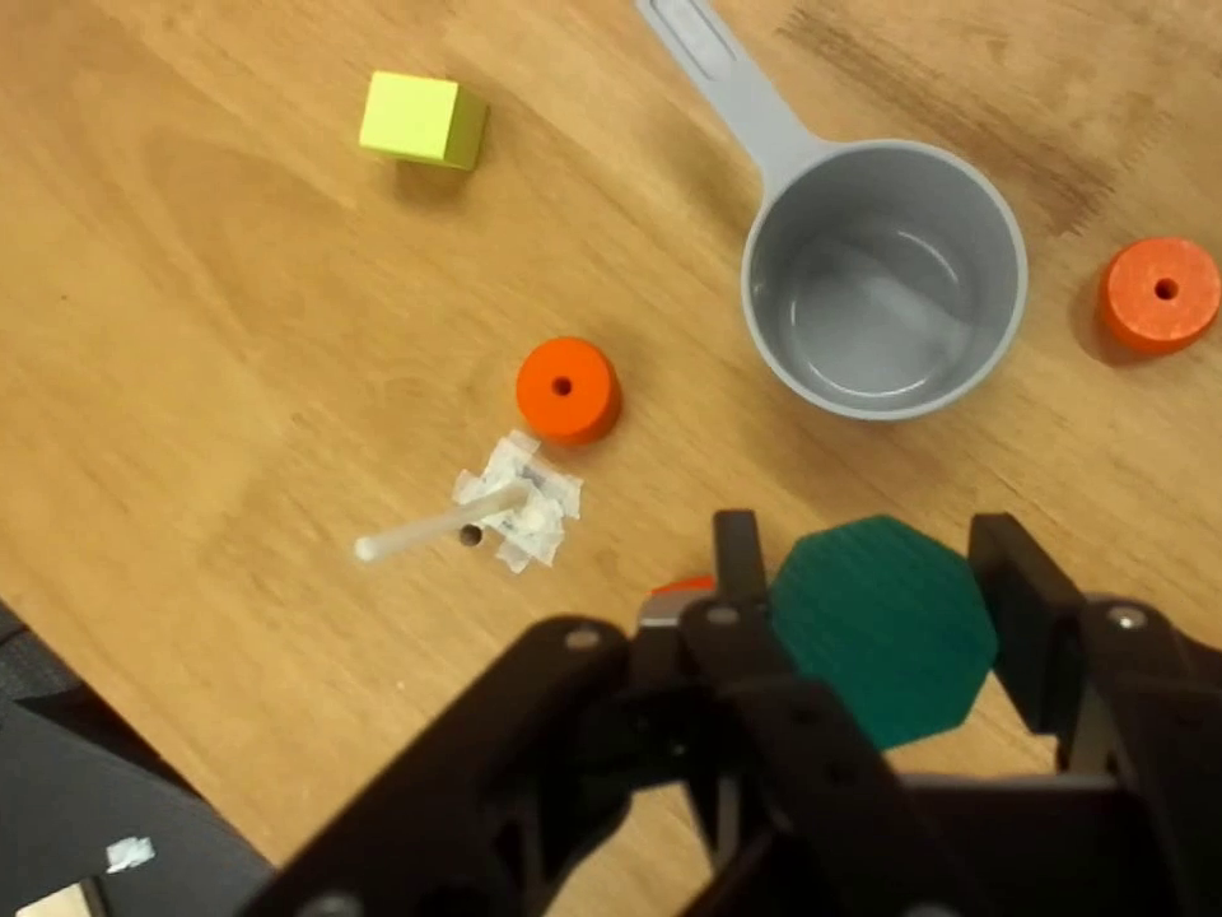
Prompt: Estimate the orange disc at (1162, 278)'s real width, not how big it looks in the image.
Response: Approximately 3.8 cm.

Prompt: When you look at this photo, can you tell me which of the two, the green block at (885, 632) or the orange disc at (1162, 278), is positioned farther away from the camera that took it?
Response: The orange disc.

